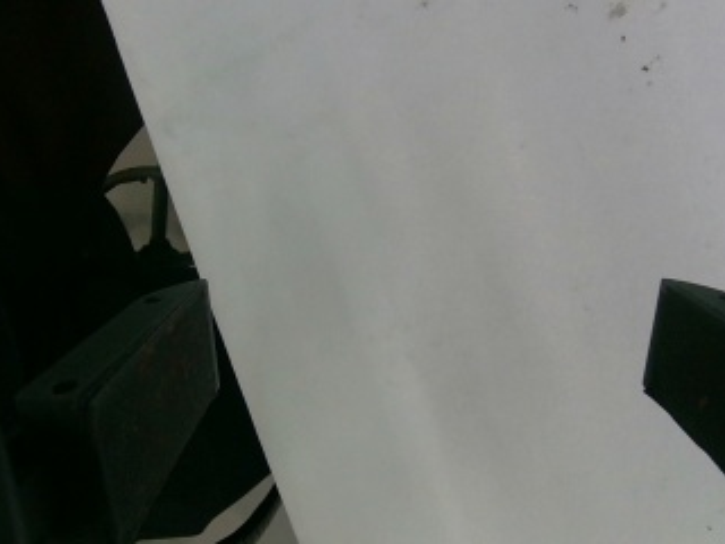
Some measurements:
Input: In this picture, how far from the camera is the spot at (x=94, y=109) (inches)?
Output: Approx. 14.1 inches
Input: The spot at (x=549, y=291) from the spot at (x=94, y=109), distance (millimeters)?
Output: Approx. 338 millimeters
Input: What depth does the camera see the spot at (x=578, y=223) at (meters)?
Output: Approx. 0.181 meters
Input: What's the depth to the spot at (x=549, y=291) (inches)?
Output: Approx. 7.3 inches
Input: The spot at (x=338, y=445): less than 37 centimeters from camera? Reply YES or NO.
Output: YES
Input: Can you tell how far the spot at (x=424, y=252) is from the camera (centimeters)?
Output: Approx. 19.2 centimeters
